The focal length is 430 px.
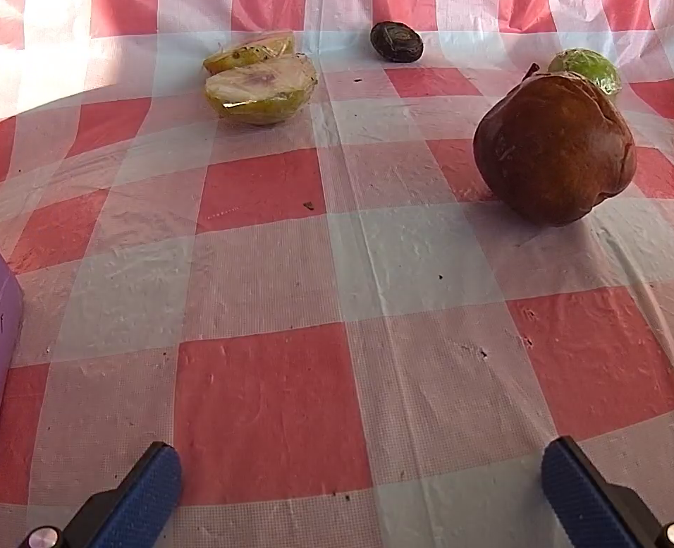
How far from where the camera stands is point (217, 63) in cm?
24.4

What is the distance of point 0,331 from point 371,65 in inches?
11.37

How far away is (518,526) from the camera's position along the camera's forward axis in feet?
0.305

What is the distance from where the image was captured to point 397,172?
200mm

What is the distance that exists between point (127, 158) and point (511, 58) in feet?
0.992

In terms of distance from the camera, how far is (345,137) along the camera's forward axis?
0.224 m

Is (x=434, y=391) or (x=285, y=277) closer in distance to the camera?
(x=434, y=391)

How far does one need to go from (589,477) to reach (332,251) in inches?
4.64

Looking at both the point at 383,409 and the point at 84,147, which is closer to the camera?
the point at 383,409

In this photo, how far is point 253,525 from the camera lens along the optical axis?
9.9 cm

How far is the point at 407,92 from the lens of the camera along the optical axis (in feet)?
0.867

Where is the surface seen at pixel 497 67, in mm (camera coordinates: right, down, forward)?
(123, -168, 303)

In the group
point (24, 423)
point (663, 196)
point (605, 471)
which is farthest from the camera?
point (663, 196)

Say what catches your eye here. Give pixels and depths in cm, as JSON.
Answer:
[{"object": "large brown pear-shaped fruit", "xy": [555, 149], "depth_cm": 13.5}]

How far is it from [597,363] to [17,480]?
20.2 cm

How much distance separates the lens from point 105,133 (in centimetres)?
26.2

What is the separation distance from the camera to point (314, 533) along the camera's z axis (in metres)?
0.097

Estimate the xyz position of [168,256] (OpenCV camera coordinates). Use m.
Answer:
(-0.070, -0.009, 0.171)
